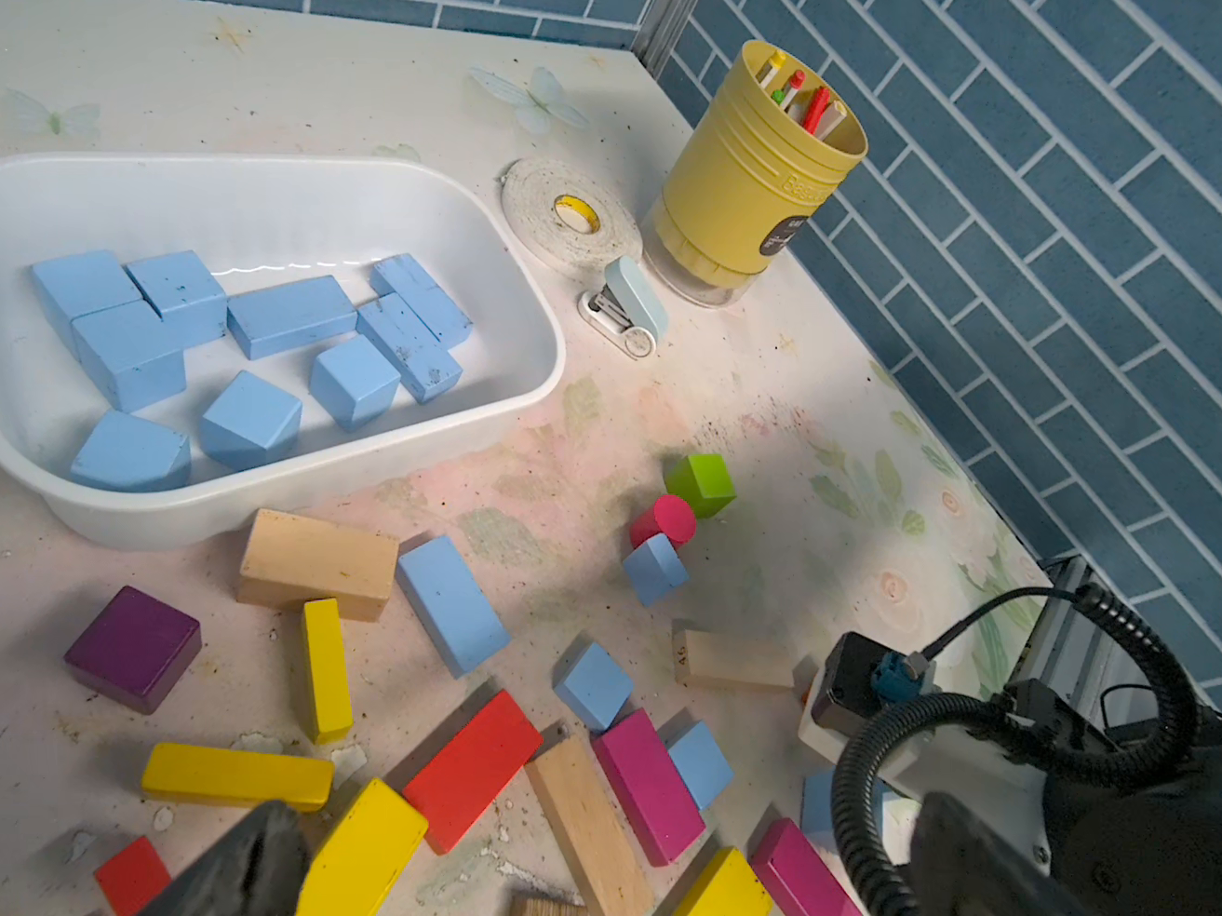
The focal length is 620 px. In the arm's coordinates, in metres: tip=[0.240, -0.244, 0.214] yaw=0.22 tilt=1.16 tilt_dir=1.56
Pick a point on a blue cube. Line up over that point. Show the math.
Blue cube: pixel (130, 353)
Spot straight below the gripper: (373, 881)
Gap right in the image ≈ -0.139 m
Gap up in the image ≈ 0.174 m
Image right, in the arm's axes = (cos(yaw), sin(yaw)) = (cos(0.22), sin(0.22)) = (0.976, 0.218)
Image up, in the arm's axes = (-sin(yaw), cos(yaw)) = (-0.218, 0.976)
Move = gap right × image right + gap up × image up = -0.139 × (0.976, 0.218) + 0.174 × (-0.218, 0.976) = (-0.174, 0.140) m
Goal = tip + move = (0.240, -0.244) + (-0.174, 0.140) = (0.066, -0.104) m
Length of the move = √((-0.174)² + 0.140²) = 0.223 m
Lined up before the move (within 0.02 m)? 0.223 ≥ 0.02, so no
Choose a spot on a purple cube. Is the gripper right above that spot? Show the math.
Purple cube: pixel (130, 655)
Spot straight below the gripper: (373, 881)
Gap right in the image ≈ -0.096 m
Gap up in the image ≈ 0.059 m
Image right, in the arm's axes = (cos(yaw), sin(yaw)) = (cos(0.22), sin(0.22)) = (0.976, 0.218)
Image up, in the arm's axes = (-sin(yaw), cos(yaw)) = (-0.218, 0.976)
Move = gap right × image right + gap up × image up = -0.096 × (0.976, 0.218) + 0.059 × (-0.218, 0.976) = (-0.107, 0.037) m
Goal = tip + move = (0.240, -0.244) + (-0.107, 0.037) = (0.133, -0.207) m
Length of the move = √((-0.107)² + 0.037²) = 0.113 m
Lined up (within 0.02 m)? 0.113 ≥ 0.02, so no
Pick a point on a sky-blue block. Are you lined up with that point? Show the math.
Sky-blue block: pixel (465, 628)
Spot straight below the gripper: (373, 881)
Gap right in the image ≈ 0.025 m
Gap up in the image ≈ 0.094 m
Image right, in the arm's axes = (cos(yaw), sin(yaw)) = (cos(0.22), sin(0.22)) = (0.976, 0.218)
Image up, in the arm's axes = (-sin(yaw), cos(yaw)) = (-0.218, 0.976)
Move = gap right × image right + gap up × image up = 0.025 × (0.976, 0.218) + 0.094 × (-0.218, 0.976) = (0.004, 0.097) m
Goal = tip + move = (0.240, -0.244) + (0.004, 0.097) = (0.244, -0.147) m
Length of the move = √(0.004² + 0.097²) = 0.097 m
Lined up (within 0.02 m)? 0.097 ≥ 0.02, so no
